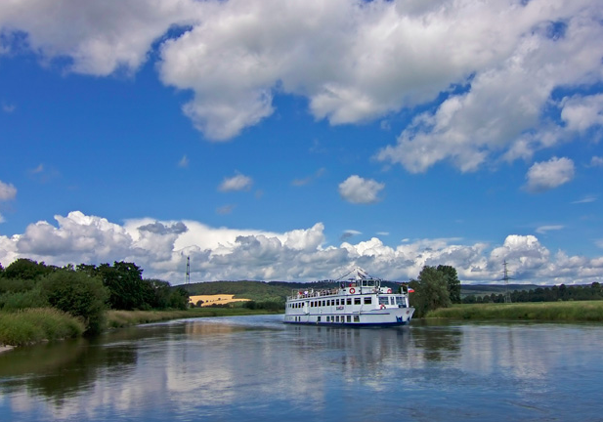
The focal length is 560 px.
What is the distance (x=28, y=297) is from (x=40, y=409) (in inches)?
1672

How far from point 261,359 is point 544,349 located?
1871 centimetres

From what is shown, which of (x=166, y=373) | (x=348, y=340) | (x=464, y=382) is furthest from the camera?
(x=348, y=340)

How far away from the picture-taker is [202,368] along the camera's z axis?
31.6 m

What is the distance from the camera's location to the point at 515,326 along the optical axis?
62765 millimetres

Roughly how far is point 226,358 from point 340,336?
24840 millimetres

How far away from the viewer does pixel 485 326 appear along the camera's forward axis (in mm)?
65788

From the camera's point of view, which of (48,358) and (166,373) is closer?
(166,373)

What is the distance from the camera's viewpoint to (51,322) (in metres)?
52.1

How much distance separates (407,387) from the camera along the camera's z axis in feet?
78.1

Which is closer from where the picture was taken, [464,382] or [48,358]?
[464,382]

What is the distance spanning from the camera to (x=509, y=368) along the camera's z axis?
2787 cm

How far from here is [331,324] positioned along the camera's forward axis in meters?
77.9

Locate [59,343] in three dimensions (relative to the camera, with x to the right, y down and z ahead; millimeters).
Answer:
(-20656, 11437, 50313)

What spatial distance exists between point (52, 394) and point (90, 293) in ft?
142

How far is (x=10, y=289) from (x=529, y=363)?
57.0 meters

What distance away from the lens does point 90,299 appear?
2495 inches

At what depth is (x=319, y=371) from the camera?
3015 centimetres

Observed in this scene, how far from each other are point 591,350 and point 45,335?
4339 centimetres

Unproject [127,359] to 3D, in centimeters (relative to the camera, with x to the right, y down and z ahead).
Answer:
(-1080, 940, 3646)

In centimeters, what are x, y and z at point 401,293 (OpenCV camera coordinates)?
(1254, 1034, 6924)

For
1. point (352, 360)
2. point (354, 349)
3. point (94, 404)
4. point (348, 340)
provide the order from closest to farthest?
point (94, 404) → point (352, 360) → point (354, 349) → point (348, 340)

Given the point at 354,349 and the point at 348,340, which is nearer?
the point at 354,349
